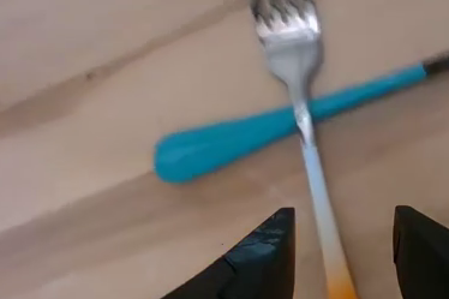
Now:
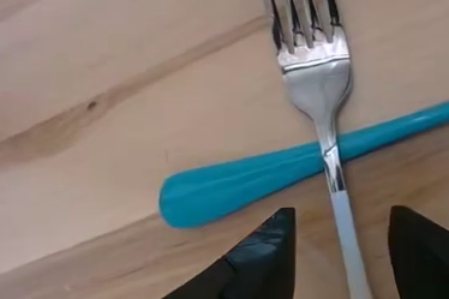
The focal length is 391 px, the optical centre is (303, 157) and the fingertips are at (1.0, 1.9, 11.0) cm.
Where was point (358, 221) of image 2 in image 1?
[327, 175]
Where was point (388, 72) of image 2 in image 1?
[352, 44]
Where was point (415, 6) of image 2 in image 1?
out of view
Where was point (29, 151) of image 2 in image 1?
[30, 118]
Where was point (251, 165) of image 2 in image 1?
[235, 128]
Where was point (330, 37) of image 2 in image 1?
[303, 13]
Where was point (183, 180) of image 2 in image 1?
[174, 141]
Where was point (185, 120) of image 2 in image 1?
[175, 88]
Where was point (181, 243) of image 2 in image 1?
[173, 196]
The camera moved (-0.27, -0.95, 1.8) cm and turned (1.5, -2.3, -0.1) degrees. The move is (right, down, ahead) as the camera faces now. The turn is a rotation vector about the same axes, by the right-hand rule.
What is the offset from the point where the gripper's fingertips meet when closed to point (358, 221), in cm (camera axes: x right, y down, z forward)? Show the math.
In image 1: (327, 175)
Lens distortion: small
Corrected for the turn = (327, 175) rotated by (-1.5, 2.3, 0.1) degrees = (343, 185)
Shift in y = 185 - 221 = -36 px
Pixels from centre = 185 - 157 = 28 px
Depth = (focal length * move down - pixels from centre * move ahead) / shift = (391 * (-0.95) - 28 * 1.8) / (-36) = (-371.45 - 50.4) / (-36) = -421.85 / (-36) = 11.7 cm
Right of the camera = (x - centre x) * depth / focal length = (358 - 303) * 11.7 / 391 = 1.6 cm
Down from the camera = (y - centre y) * depth / focal length = (221 - 157) * 11.7 / 391 = 1.9 cm
Offset = (right, down, depth) - fingertips = (1.6, 1.9, 11.7) - (1.0, 1.9, 11.0) = (0.6, 0.0, 0.7) cm
Between the fingers? maybe
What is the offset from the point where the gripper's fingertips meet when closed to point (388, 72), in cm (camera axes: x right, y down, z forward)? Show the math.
In image 1: (352, 44)
Lens distortion: small
Corrected for the turn = (352, 44) rotated by (-1.5, 2.3, 0.1) degrees = (368, 54)
Shift in x = 368 - 388 = -20 px
Pixels from centre = 368 - 303 = 65 px
Depth = (focal length * move right - pixels from centre * move ahead) / shift = (391 * (-0.27) - 65 * 1.8) / (-20) = (-105.57 - 117) / (-20) = -222.57 / (-20) = 11.1 cm
Right of the camera = (x - centre x) * depth / focal length = (388 - 303) * 11.1 / 391 = 2.4 cm
Down from the camera = (y - centre y) * depth / focal length = (72 - 157) * 11.1 / 391 = -2.4 cm
Offset = (right, down, depth) - fingertips = (2.4, -2.4, 11.1) - (1.0, 1.9, 11.0) = (1.4, -4.3, 0.1) cm
Between the fingers? no
